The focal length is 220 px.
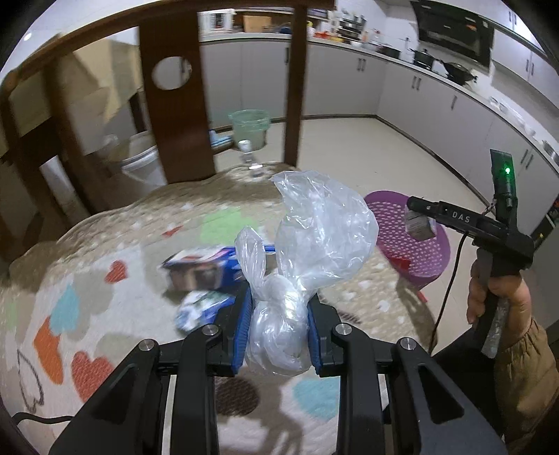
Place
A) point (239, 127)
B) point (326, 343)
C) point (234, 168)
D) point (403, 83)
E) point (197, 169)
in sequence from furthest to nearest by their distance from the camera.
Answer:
point (403, 83) > point (239, 127) > point (234, 168) > point (197, 169) > point (326, 343)

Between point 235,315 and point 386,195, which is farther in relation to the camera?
point 386,195

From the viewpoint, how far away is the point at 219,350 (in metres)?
0.067

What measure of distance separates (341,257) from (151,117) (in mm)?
307

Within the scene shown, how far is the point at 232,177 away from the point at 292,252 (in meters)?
0.300

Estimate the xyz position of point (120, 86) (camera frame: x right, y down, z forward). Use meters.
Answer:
(-0.464, -0.430, 0.392)

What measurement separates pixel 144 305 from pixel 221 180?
237 mm

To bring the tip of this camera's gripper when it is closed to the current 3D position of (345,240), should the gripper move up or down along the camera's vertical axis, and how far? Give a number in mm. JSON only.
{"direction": "up", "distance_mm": 31}

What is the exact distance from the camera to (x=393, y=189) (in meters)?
1.126

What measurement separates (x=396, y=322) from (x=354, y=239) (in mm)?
178

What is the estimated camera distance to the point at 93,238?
0.273m

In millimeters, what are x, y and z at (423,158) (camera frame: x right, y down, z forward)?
(1261, -644, 1478)

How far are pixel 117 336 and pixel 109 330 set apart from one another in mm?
17

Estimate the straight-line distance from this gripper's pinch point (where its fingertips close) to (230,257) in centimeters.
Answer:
10.2

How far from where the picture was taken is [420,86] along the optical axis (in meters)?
1.285

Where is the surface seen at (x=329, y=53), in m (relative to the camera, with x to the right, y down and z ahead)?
(0.420, -1.451, 1.253)

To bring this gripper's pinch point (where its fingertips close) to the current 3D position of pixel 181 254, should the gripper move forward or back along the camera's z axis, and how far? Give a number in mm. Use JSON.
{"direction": "forward", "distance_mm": 100}

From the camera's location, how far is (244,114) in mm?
1248

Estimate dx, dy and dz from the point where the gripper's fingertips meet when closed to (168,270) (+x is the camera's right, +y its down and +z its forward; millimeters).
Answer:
(-116, 4, 75)

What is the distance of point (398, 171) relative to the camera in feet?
4.162

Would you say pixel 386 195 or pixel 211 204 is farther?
pixel 386 195

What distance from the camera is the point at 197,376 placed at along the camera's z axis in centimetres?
5.0

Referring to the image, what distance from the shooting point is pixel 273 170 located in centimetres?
40.0

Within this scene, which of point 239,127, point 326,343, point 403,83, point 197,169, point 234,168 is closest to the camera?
point 326,343

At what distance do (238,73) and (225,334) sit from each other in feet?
5.228

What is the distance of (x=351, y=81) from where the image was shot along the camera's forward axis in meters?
1.537

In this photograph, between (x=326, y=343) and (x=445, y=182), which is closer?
(x=326, y=343)
